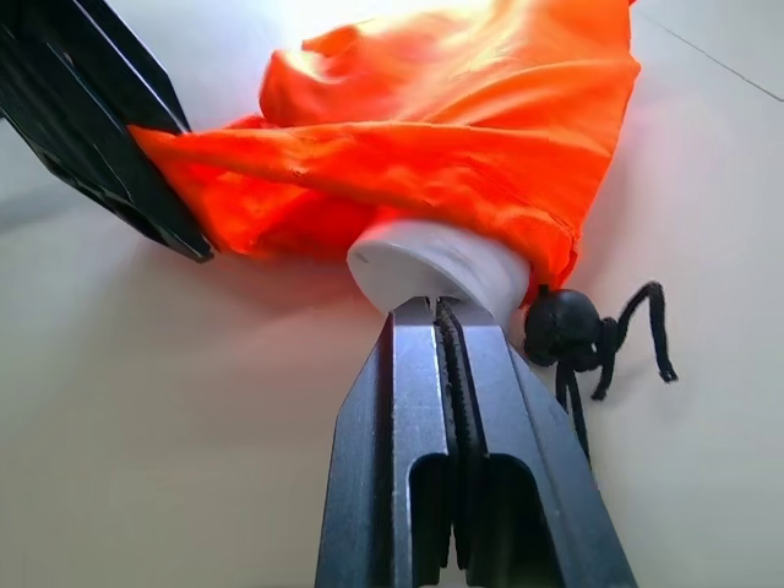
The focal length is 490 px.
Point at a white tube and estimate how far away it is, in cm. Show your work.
Pixel: (401, 260)
Opposite edges: (348, 258), (527, 284)
Apparent size = √((527 - 348)² + (284 - 258)²) = 181 px
True size ≈ 4.1 cm
Depth = focal length × true size / apparent size = 490 × 4.1 / 181 = 11.1 cm
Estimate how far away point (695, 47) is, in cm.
27.2
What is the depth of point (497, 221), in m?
0.107
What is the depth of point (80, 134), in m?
0.105
